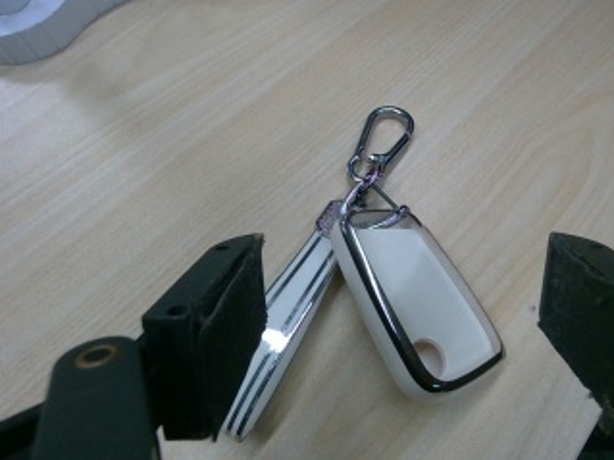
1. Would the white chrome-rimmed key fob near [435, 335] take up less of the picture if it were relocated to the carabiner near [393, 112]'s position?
yes
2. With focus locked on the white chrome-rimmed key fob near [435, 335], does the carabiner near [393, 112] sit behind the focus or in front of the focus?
behind the focus
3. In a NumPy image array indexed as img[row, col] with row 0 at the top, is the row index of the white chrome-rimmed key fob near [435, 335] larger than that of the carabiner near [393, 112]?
yes
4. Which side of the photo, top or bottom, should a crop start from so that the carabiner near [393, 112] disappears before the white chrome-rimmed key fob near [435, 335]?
top
